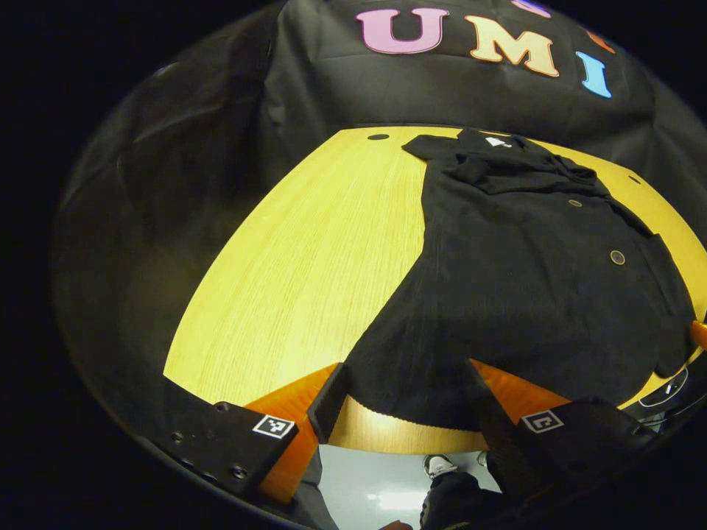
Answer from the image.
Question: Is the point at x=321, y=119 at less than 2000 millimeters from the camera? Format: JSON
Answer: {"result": true}

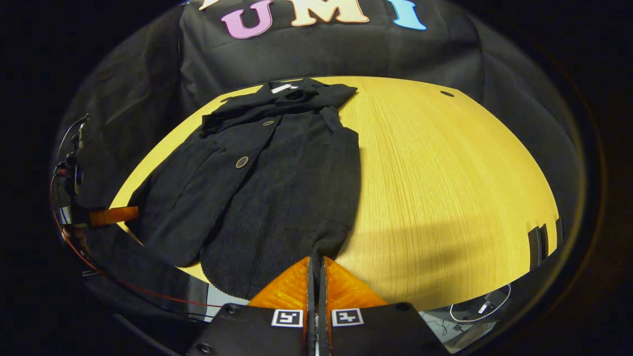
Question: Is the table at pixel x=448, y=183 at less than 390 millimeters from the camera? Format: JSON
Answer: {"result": true}

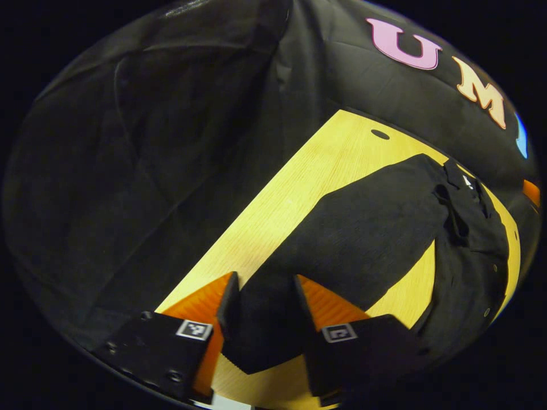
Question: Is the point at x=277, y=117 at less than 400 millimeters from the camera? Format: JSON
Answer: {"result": false}

